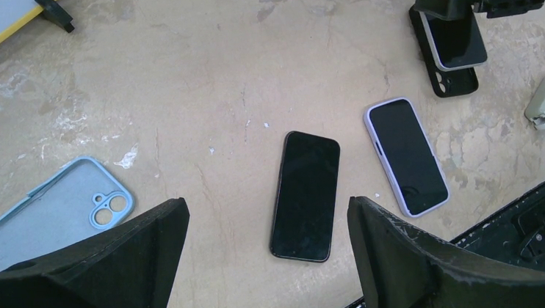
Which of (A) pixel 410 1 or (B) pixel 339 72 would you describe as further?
(A) pixel 410 1

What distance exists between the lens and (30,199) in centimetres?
30.7

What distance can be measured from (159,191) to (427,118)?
36.3 centimetres

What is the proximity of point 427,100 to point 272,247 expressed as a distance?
11.82 inches

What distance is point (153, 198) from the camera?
1.098 feet

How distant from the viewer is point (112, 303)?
86 millimetres

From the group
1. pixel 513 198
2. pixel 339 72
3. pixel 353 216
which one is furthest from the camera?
pixel 513 198

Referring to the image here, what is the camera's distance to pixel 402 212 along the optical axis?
39.7cm

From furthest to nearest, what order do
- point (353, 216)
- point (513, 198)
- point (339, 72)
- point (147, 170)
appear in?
point (513, 198) → point (339, 72) → point (147, 170) → point (353, 216)

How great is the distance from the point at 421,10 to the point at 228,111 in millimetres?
258

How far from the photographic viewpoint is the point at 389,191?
15.70 inches

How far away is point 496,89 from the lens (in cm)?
47.5

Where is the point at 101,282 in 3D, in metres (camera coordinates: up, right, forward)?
(-0.033, -0.043, 0.082)

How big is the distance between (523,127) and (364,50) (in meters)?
0.287

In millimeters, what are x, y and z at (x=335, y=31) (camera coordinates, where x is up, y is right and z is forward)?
(168, 87, 427)

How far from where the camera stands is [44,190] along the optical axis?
0.311 m

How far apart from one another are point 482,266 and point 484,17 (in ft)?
1.924

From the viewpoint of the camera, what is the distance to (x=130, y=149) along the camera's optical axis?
33.9 centimetres

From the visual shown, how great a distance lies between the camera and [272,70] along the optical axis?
39.5 cm

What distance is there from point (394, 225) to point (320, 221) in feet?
0.879

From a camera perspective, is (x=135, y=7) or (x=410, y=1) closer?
(x=135, y=7)

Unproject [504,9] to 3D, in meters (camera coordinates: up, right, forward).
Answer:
(0.144, 0.232, 0.301)

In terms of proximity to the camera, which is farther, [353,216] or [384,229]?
[353,216]
